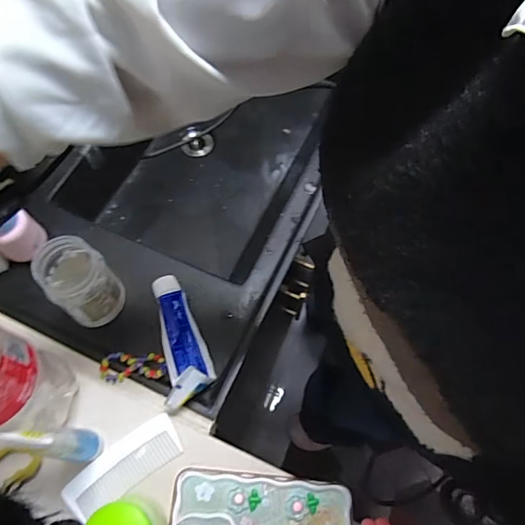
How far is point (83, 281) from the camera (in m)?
0.504
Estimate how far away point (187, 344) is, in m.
0.523
